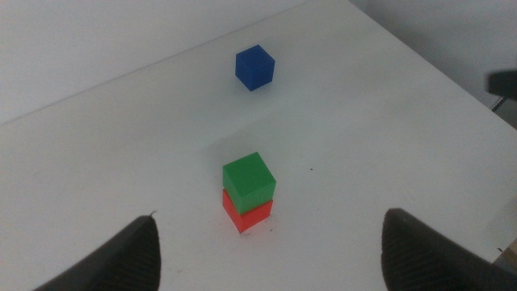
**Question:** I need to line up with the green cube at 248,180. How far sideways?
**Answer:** left: 16 millimeters

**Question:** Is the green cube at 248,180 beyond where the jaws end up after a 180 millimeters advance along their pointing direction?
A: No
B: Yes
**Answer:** B

